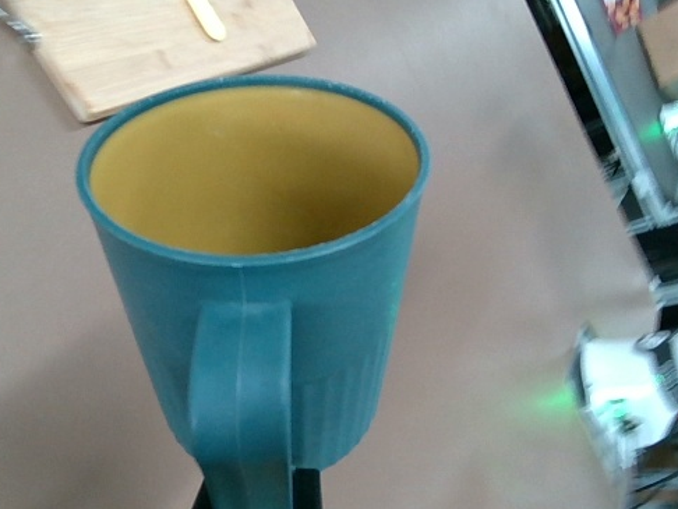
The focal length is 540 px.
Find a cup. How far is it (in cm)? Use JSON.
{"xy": [253, 198], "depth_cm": 16.9}
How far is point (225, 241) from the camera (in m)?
0.17
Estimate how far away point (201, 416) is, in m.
0.10
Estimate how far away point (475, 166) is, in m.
0.87
